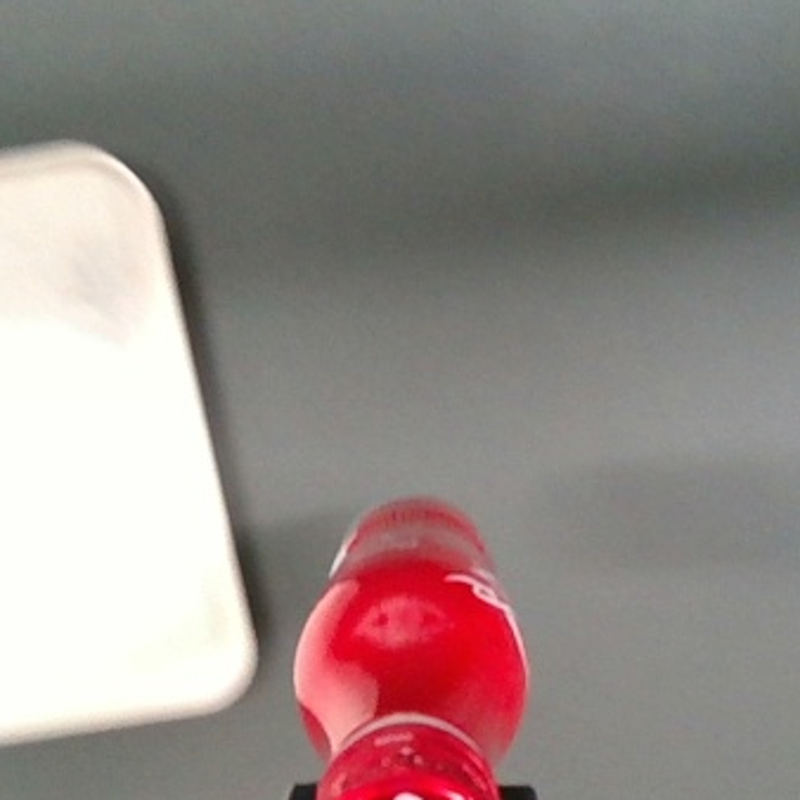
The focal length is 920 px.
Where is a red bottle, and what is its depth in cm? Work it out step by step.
Pixel: (408, 659)
Opposite edges: (309, 730), (521, 707)
Size in pixels = √((521 − 309)² + (730 − 707)²) = 213 px
Actual size ≈ 4.1 cm
Depth = focal length × actual size / size in pixels = 920 × 4.1 / 213 = 17.7 cm
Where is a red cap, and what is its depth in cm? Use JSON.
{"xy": [408, 796], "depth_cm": 12.2}
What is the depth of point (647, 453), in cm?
44.1
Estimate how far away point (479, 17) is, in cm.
39.2
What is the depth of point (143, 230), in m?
0.405
